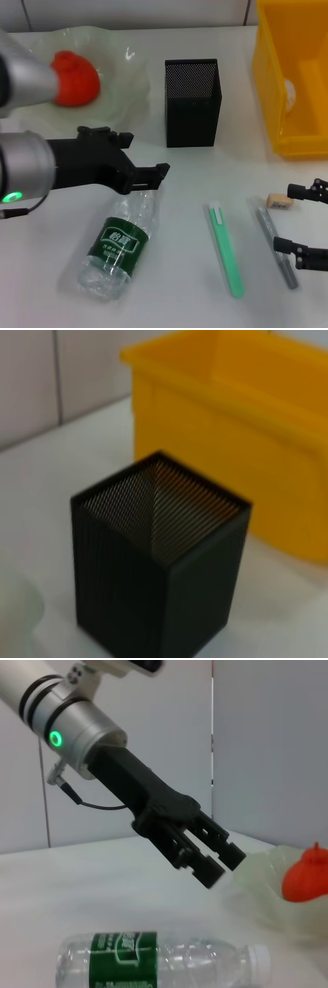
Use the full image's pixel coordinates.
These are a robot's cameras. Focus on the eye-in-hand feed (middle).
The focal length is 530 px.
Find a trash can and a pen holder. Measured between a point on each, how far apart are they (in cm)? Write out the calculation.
Trash can: pixel (277, 450), depth: about 36.7 cm
Pen holder: pixel (158, 590), depth: about 26.1 cm
Gap in the image plane: about 10.7 cm
Depth gap = 36.7 - 26.1 = 10.6 cm
Distance = sqrt(gap in the image plane^2 + depth gap^2) = sqrt(10.7^2 + 10.6^2) = 15.1 cm
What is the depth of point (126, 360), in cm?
41.6
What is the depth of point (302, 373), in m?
0.47
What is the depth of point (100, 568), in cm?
29.0
